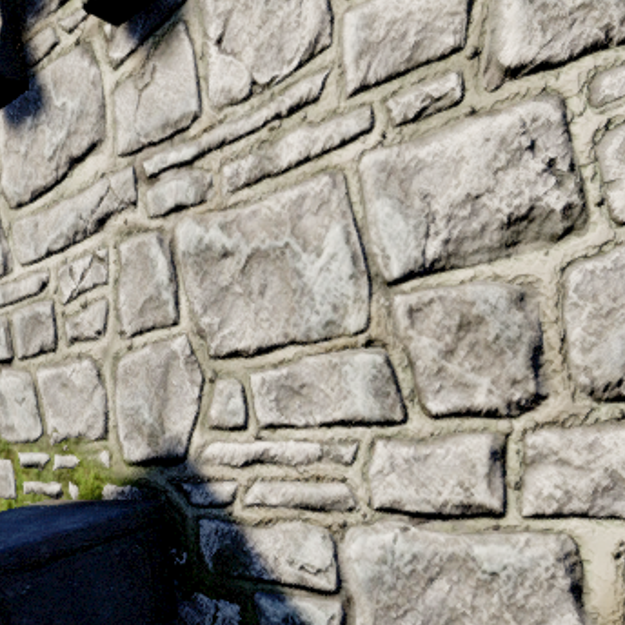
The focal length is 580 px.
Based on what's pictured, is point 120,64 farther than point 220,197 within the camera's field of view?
Yes

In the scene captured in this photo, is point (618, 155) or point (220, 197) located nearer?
point (618, 155)

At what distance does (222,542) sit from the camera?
233 cm

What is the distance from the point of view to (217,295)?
236 cm

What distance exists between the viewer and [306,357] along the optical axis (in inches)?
82.6

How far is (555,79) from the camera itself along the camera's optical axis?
1.63m

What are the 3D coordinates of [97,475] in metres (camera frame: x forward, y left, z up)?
(2.82, 1.04, -0.80)

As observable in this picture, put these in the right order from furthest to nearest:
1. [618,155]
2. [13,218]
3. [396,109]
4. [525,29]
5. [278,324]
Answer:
[13,218], [278,324], [396,109], [525,29], [618,155]

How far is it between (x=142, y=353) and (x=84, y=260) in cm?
58

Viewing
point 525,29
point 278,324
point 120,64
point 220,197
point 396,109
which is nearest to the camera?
point 525,29

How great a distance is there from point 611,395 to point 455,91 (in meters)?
0.99

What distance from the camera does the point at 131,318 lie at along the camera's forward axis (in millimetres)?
2666

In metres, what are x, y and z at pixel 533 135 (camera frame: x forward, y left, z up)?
(1.65, -0.62, 0.48)

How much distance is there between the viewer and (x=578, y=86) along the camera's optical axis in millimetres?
1589

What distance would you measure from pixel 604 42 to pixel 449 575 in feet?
5.15

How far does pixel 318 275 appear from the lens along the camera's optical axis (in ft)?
6.79

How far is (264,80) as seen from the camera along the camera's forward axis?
2.23 metres

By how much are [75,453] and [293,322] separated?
5.00 feet

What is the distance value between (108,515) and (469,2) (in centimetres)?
223

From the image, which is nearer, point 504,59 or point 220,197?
point 504,59

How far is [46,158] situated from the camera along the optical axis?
9.97 feet

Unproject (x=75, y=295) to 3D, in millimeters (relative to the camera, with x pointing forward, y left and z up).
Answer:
(2913, 1126, 60)

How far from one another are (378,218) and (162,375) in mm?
1203
